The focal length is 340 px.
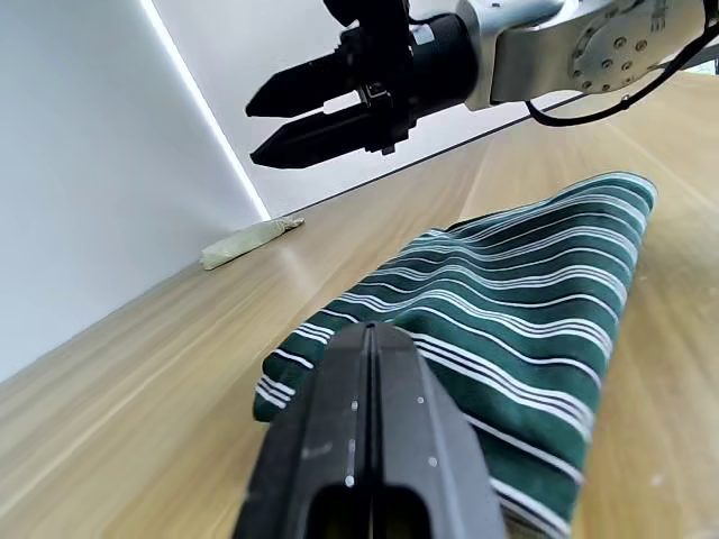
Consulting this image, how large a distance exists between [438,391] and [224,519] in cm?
13.9

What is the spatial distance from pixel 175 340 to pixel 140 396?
10.5 cm

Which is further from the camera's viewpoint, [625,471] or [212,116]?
[212,116]

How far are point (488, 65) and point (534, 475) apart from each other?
8.61 inches

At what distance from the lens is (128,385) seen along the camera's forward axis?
1.048ft

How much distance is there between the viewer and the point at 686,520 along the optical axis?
0.307 ft

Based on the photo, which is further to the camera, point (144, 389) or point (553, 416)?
point (144, 389)

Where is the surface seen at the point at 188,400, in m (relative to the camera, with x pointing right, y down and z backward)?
(-0.134, 0.081, -0.257)

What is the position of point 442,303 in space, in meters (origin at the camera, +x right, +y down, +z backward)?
(0.033, 0.005, -0.146)

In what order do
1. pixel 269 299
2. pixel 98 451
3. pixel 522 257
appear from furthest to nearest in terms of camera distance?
pixel 269 299 → pixel 98 451 → pixel 522 257

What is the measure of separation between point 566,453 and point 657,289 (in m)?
0.133

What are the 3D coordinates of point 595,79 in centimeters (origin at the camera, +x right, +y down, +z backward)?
(14.1, -13.1, -20.9)

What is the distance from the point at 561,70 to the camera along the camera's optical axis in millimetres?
205

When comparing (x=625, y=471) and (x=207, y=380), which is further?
(x=207, y=380)

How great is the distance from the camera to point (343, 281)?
1.137 feet

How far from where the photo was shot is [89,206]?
63.4cm

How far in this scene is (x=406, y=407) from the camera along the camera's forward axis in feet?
0.208

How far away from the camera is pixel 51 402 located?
0.360 meters

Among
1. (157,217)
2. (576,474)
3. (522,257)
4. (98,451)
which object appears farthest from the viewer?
(157,217)

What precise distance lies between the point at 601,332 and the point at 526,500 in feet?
0.227

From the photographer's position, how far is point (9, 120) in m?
0.545

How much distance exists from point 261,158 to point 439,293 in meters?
0.155

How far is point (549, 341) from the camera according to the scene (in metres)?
0.119
